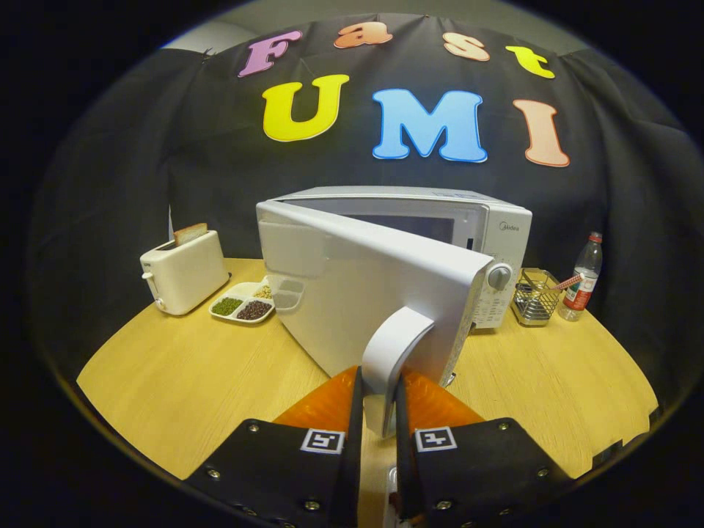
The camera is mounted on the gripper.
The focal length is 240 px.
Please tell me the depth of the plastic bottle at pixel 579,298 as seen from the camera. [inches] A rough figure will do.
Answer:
About 12 inches.
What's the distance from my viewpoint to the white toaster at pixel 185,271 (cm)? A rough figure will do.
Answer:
About 44 centimetres.
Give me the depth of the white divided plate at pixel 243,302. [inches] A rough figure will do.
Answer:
About 19 inches.
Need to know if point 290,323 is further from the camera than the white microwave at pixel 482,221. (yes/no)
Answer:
Yes.
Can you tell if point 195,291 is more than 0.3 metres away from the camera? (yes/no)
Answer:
Yes.
